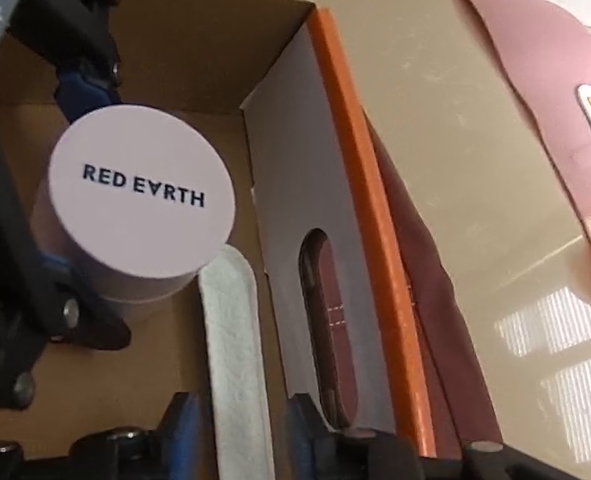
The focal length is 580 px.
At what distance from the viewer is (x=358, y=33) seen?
329 mm

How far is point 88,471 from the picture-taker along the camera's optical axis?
0.08 meters

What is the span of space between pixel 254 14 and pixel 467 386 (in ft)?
0.55

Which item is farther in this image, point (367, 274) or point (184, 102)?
point (184, 102)

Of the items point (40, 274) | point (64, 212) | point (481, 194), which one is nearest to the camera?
point (40, 274)

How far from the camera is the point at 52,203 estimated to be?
0.461 ft

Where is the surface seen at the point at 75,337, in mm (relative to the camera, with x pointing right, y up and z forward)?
(-61, -27, 153)

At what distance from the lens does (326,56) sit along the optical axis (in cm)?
19.6

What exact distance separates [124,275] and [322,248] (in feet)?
0.25

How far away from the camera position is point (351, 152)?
0.18 metres

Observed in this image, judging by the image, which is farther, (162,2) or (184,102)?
(184,102)

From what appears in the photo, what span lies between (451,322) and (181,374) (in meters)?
0.11

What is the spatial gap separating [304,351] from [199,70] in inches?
4.59

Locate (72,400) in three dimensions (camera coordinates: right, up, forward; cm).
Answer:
(-7.4, -5.3, 17.9)

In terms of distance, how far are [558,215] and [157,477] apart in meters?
0.30

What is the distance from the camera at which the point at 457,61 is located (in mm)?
356

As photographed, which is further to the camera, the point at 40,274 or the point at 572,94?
the point at 572,94

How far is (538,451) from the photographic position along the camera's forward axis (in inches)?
9.90

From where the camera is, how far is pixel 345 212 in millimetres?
184

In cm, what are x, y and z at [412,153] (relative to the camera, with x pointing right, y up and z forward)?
(6.1, 4.5, 30.0)

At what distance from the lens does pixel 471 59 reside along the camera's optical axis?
0.36m

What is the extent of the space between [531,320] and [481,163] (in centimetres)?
9.3

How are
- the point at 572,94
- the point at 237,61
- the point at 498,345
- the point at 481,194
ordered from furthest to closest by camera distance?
the point at 572,94
the point at 481,194
the point at 498,345
the point at 237,61
